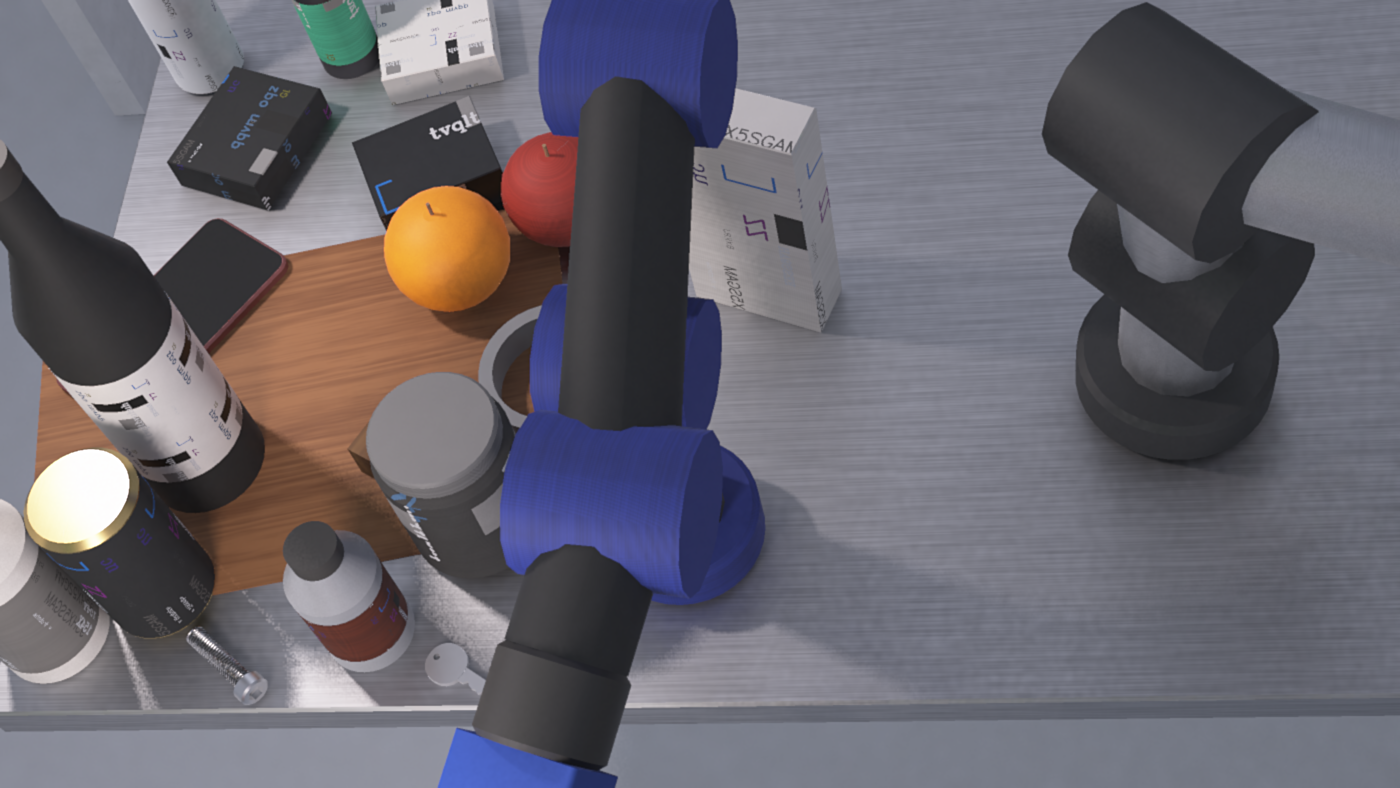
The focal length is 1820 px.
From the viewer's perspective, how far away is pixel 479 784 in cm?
75.9

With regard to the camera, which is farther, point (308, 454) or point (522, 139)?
point (522, 139)

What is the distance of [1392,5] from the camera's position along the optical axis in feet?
3.94

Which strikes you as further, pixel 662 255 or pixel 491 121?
pixel 491 121

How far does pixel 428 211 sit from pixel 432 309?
0.07m

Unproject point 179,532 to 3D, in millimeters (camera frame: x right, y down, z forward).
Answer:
(-301, 80, 1051)

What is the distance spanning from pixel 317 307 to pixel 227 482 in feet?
0.48

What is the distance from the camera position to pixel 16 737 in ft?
6.92

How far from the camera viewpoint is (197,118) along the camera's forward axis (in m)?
1.27

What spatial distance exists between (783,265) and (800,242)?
3.2 centimetres

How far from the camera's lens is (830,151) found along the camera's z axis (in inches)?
47.45

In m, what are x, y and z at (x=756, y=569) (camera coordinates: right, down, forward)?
(0.033, 0.102, 1.051)

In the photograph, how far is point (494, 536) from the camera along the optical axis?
1.04 meters

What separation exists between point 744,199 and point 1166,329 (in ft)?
0.82

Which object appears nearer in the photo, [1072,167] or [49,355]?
[1072,167]

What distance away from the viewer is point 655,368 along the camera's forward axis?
791 millimetres

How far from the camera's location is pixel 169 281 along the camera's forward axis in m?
1.22
